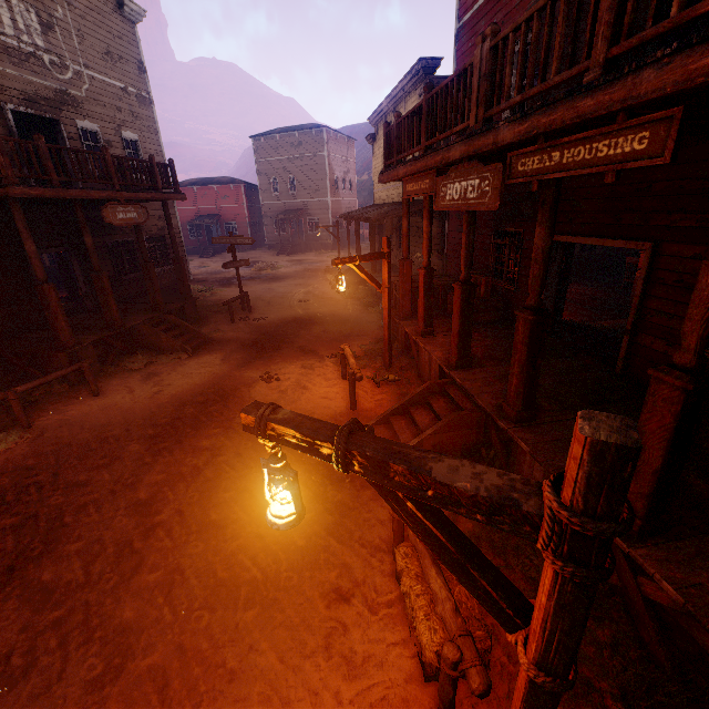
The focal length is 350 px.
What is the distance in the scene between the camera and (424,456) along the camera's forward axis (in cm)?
146

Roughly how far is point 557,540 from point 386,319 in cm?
789

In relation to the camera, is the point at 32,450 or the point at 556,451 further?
the point at 32,450

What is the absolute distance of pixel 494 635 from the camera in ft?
11.7

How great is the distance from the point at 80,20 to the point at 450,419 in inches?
716

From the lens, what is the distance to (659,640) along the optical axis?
128 inches

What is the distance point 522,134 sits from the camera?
3646 millimetres

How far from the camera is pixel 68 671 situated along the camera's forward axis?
11.4ft

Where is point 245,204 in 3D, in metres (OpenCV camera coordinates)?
(-11.74, -16.16, 38.16)

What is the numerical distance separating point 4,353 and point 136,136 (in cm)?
1053

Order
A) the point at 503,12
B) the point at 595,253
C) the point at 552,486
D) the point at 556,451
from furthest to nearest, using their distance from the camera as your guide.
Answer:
the point at 595,253, the point at 503,12, the point at 556,451, the point at 552,486

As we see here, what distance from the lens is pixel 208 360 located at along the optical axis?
10750 millimetres

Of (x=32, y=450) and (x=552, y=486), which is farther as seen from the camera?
(x=32, y=450)

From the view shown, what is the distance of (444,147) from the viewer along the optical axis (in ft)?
17.8

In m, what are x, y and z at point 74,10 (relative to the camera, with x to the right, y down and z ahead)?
(-9.62, -11.83, 12.20)

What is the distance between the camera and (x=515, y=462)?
5062 mm

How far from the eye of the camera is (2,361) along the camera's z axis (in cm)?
994

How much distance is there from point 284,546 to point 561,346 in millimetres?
6937

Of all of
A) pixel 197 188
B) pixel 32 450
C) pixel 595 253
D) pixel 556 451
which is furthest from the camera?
pixel 197 188

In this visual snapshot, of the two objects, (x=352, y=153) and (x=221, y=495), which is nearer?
(x=221, y=495)

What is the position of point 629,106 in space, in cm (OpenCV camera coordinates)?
(198, -178, 254)

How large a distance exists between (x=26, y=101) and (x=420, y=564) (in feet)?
53.1

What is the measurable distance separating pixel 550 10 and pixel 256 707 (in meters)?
6.93
